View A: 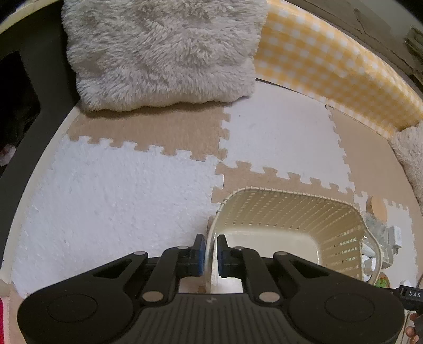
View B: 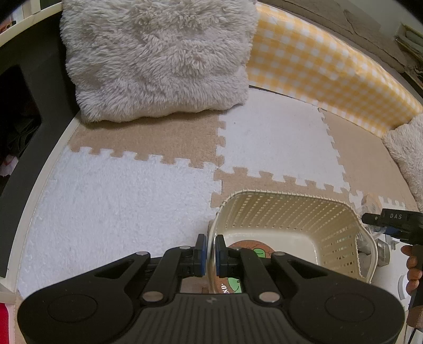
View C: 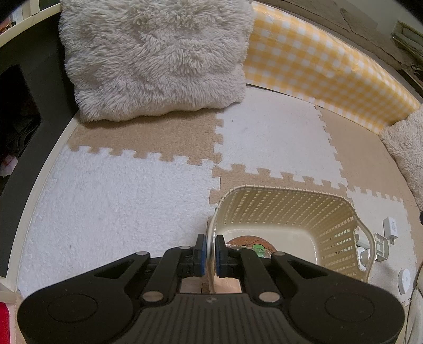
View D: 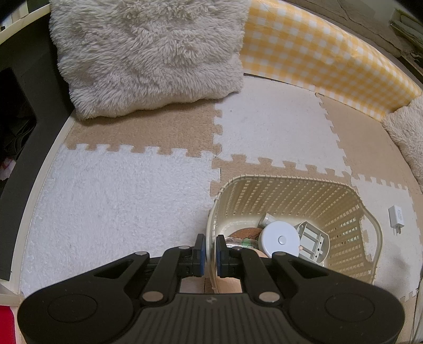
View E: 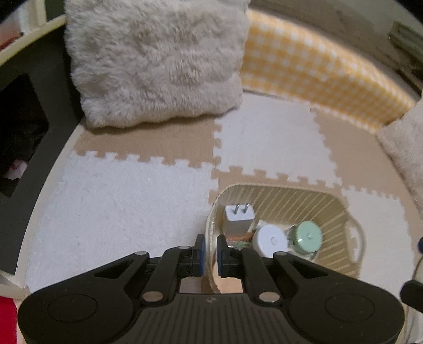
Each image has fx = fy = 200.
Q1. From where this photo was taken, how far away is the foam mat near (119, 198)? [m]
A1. 0.297 m.

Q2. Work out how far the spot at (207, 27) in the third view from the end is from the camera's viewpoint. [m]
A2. Somewhere near 0.237 m.

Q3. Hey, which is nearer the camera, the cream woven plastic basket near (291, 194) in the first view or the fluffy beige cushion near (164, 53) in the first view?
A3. That would be the cream woven plastic basket.

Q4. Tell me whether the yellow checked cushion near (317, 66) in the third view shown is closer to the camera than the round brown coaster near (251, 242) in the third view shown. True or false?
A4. false

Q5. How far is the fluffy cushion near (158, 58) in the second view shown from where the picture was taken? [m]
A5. 0.243 m, roughly.

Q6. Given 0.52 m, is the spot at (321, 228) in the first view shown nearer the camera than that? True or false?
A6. true

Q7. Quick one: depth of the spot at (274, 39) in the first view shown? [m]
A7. About 0.326 m from the camera.

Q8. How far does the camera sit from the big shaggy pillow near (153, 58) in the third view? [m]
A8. 0.245 m from the camera.

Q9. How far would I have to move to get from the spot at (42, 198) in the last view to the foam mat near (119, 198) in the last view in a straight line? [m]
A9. Somewhere around 0.169 m.

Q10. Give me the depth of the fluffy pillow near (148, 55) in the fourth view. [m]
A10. The fluffy pillow near (148, 55) in the fourth view sits about 0.238 m away.

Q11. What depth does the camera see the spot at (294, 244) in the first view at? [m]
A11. The camera is 0.264 m from the spot at (294, 244) in the first view.

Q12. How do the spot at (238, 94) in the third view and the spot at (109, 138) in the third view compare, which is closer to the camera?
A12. The spot at (109, 138) in the third view, it seems.

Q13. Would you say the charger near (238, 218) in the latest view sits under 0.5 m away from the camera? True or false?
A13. true

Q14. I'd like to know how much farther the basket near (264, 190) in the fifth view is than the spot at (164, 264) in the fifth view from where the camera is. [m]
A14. It's 0.152 m deeper.

